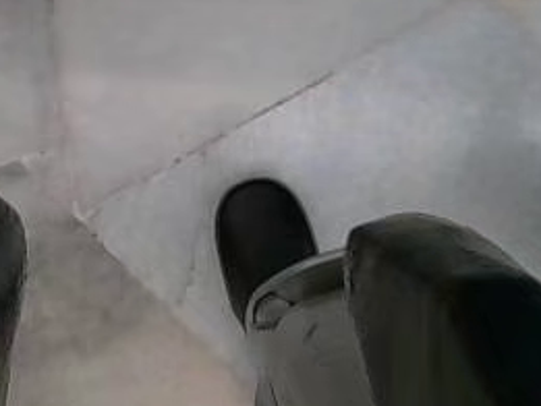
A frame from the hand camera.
1. what depth is the point at (347, 98) at
Answer in inches. No need to be exact. Just the number.
25
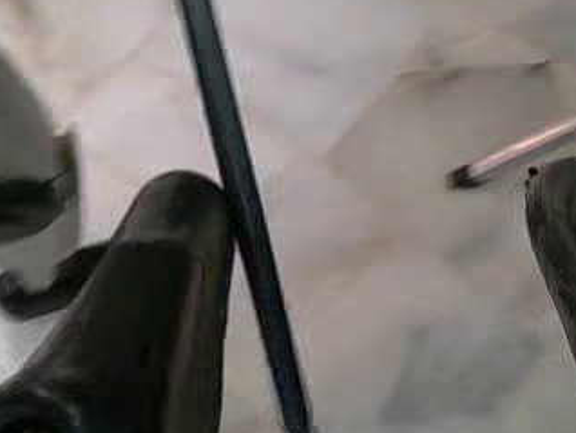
2. what depth is the bar at (214, 91) at
Answer in inches. No need to be exact. Just the number.
4
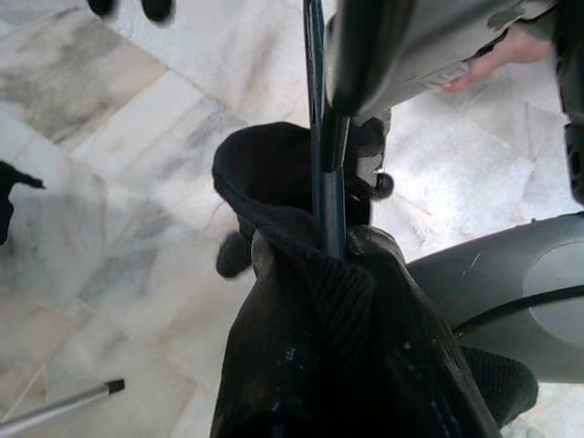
3. what depth is the point at (9, 310) at
Answer in inches. No need to be exact. Just the number.
32
